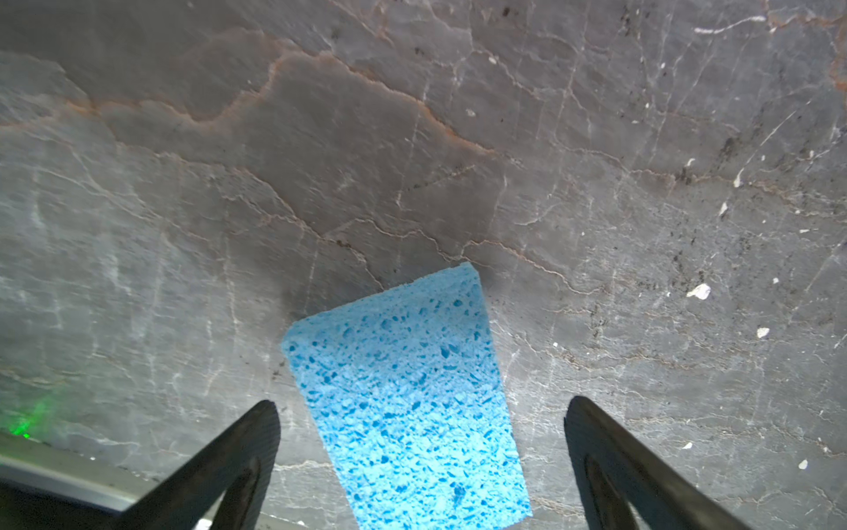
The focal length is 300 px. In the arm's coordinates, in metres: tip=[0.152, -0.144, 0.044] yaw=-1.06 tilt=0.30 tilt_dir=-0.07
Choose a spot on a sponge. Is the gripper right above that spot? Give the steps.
Sponge: at (409, 394)
Where the gripper would land: (410, 378)
Offset right in the image ≈ 0.000 m
Offset up in the image ≈ -0.007 m
Image right, in the arm's axes = (cos(yaw), sin(yaw)) = (cos(-1.06), sin(-1.06)) = (0.489, -0.872)
Image up, in the arm's axes = (-sin(yaw), cos(yaw)) = (0.872, 0.489)
Move = offset right · image right + offset up · image up = 0.000 · (0.489, -0.872) + (-0.007) · (0.872, 0.489) = (-0.006, -0.003) m
New position = tip + move = (0.152, -0.144) + (-0.006, -0.003) = (0.146, -0.147) m
Length of the move = √((-0.006)² + (-0.003)²) = 0.007 m
Lined up (within 0.02 m)? 0.007 < 0.02, so yes
